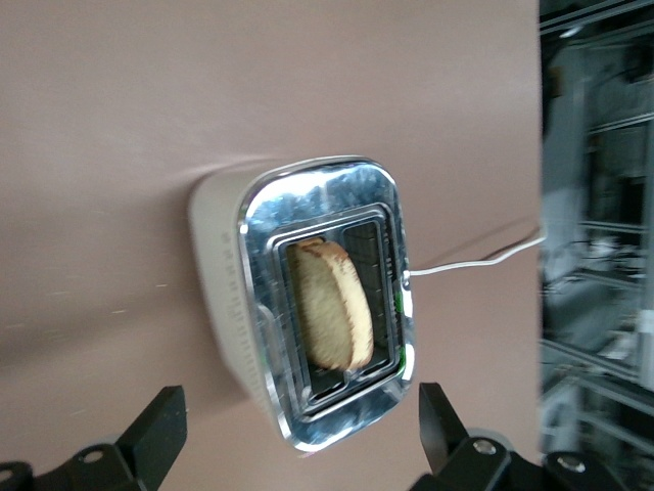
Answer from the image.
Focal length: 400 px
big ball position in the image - Can't see any big ball.
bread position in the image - (329, 303)
